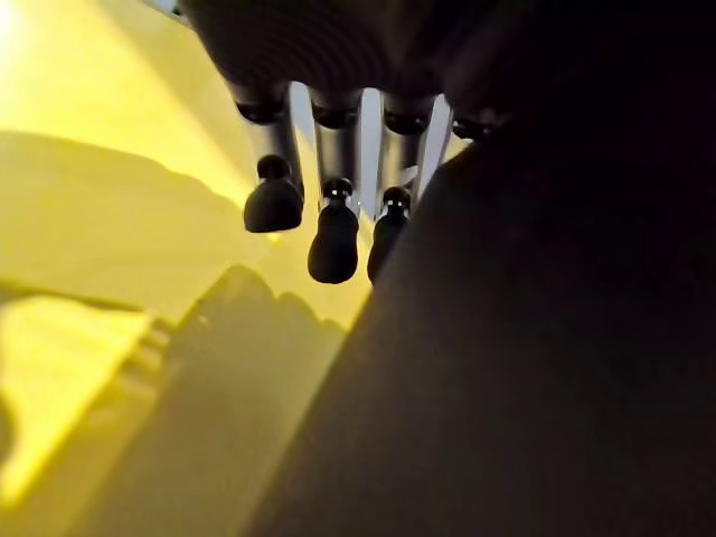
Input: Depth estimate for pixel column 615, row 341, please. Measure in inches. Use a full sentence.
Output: The distance from the camera to pixel column 615, row 341 is 1.6 in.
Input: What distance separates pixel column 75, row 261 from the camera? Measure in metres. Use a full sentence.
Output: Seen from the camera, pixel column 75, row 261 lies at a depth of 0.122 m.
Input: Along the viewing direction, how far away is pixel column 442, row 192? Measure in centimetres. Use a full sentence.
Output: The z-distance from the camera to pixel column 442, row 192 is 7.3 cm.
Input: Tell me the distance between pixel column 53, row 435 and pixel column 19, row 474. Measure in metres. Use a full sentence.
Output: A string stretched from pixel column 53, row 435 to pixel column 19, row 474 would measure 0.012 m.
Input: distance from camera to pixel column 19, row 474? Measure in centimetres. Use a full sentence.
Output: Pixel column 19, row 474 sits 9.3 cm from the camera.
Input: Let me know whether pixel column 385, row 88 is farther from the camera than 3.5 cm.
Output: Yes
